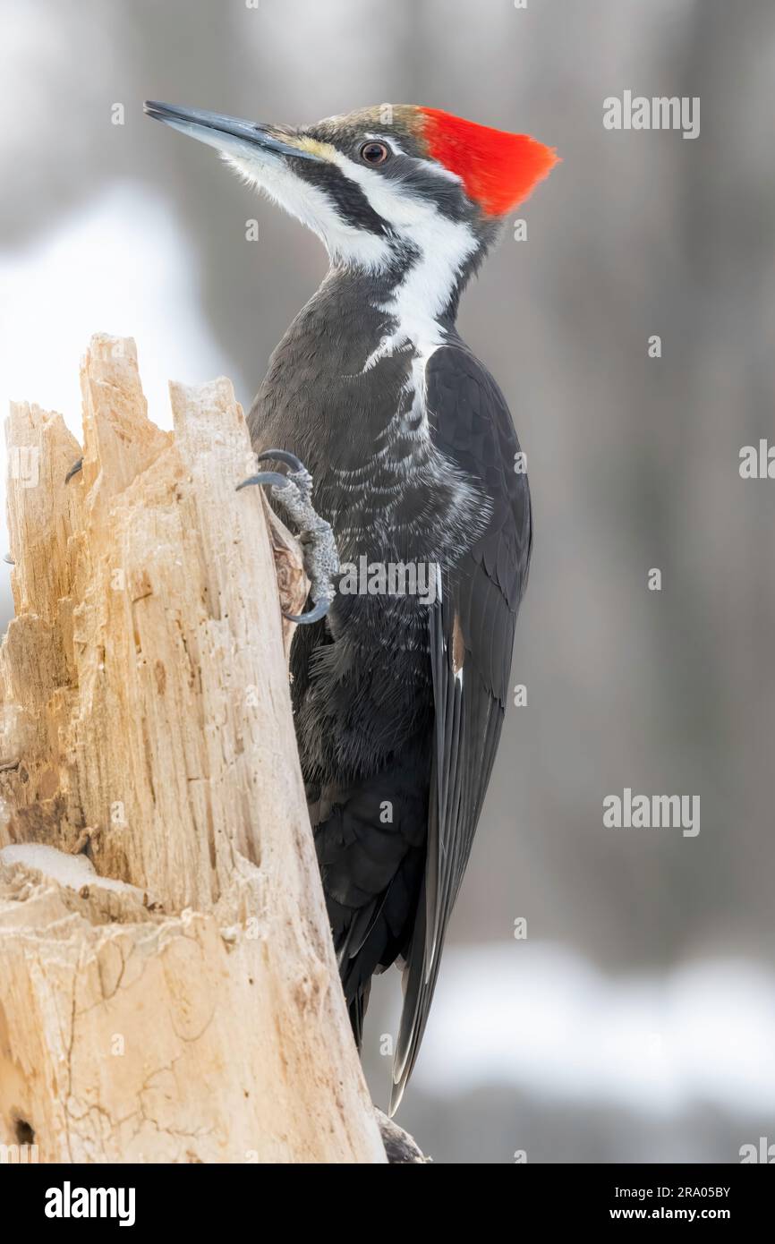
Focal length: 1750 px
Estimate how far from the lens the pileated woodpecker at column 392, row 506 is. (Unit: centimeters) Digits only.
61.0
